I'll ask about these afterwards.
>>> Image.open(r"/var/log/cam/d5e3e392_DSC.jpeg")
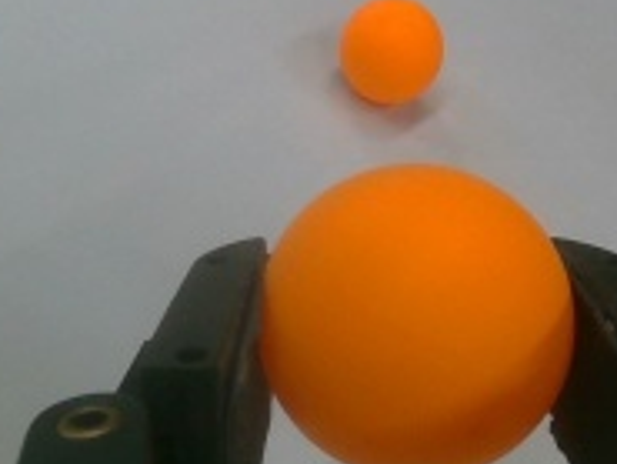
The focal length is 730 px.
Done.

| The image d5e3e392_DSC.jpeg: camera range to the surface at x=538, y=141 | 0.304 meters |
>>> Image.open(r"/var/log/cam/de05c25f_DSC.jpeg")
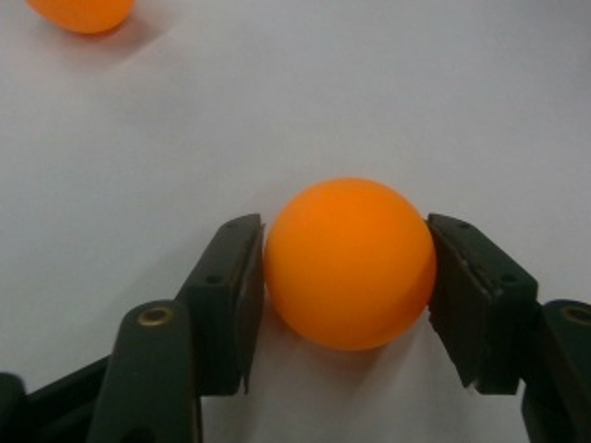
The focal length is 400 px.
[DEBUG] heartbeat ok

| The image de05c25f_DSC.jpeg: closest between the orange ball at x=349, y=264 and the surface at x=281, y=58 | The orange ball at x=349, y=264 |
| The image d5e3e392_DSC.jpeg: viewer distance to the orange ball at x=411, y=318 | 0.067 meters |
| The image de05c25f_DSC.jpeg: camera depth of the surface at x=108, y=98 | 0.141 meters |
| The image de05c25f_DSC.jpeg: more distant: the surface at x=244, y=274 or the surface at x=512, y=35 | The surface at x=512, y=35 |
